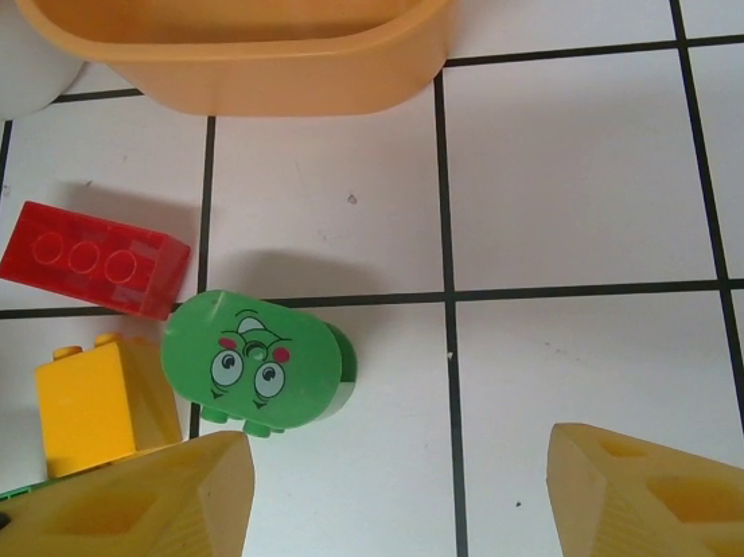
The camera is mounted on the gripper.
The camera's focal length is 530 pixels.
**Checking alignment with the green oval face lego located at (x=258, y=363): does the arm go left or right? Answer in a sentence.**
For alignment with the green oval face lego located at (x=258, y=363), the direction of travel is left.

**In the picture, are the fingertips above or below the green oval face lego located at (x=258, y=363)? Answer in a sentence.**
In the picture, the fingertips are below the green oval face lego located at (x=258, y=363).

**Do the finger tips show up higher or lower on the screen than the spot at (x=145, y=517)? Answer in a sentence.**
In the shot, the finger tips appear higher than the spot at (x=145, y=517).

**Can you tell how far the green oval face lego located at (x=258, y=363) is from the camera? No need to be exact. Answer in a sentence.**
The green oval face lego located at (x=258, y=363) sits 7 inches from the camera.

